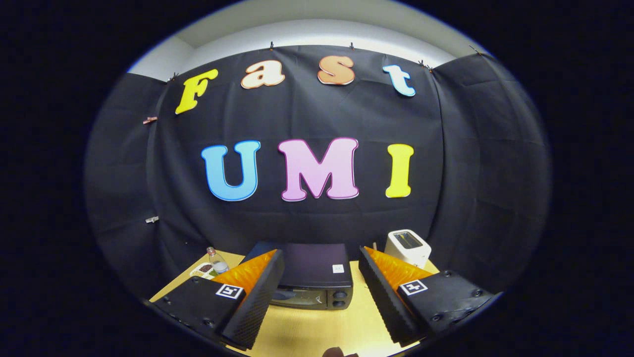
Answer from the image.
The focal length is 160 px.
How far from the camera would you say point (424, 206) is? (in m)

0.834 metres.

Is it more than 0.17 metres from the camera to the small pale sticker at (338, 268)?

Yes.

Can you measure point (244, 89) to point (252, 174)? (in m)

0.552 metres.

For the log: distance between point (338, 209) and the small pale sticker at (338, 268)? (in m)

0.437 metres.

